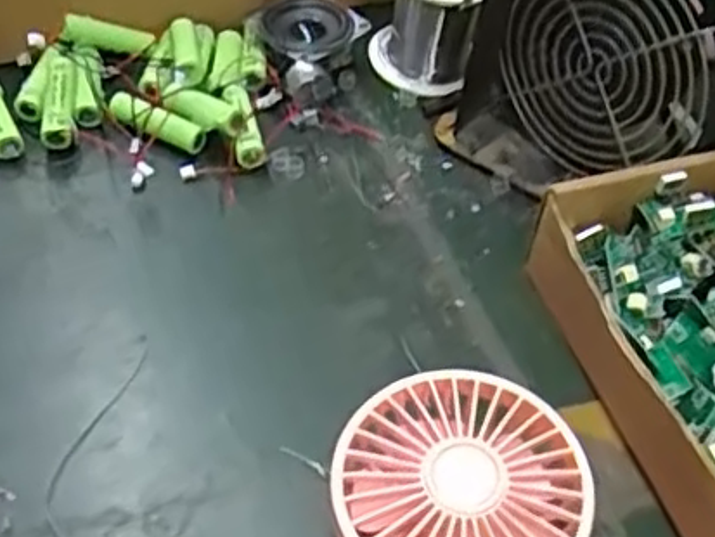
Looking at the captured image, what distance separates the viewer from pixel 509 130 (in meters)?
0.51

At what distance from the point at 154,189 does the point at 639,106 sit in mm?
230

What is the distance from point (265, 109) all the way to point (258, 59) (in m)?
0.03

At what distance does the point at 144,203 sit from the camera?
0.46 m

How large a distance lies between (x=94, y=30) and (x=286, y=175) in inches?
5.05

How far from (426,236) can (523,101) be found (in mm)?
93

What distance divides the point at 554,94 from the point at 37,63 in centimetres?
25.6

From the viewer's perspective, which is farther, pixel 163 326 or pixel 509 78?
pixel 509 78

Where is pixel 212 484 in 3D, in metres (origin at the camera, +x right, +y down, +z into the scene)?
(-0.055, 0.081, 0.366)

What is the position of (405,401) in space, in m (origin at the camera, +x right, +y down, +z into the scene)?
(0.018, 0.049, 0.359)

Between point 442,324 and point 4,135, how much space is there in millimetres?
224

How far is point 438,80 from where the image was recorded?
532 millimetres

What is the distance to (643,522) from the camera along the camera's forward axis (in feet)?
1.20

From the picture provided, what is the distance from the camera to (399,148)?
498mm

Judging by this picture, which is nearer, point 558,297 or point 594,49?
point 558,297

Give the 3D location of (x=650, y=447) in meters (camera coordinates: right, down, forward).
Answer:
(0.109, 0.067, 0.357)

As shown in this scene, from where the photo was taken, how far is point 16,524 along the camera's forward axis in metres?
0.35

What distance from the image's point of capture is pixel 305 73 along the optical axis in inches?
19.59

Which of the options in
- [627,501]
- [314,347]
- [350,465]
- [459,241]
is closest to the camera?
[350,465]

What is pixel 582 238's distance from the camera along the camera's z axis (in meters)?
0.41

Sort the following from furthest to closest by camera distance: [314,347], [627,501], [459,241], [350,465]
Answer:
[459,241] → [314,347] → [627,501] → [350,465]

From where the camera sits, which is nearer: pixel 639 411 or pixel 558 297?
pixel 639 411

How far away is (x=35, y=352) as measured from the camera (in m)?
0.40
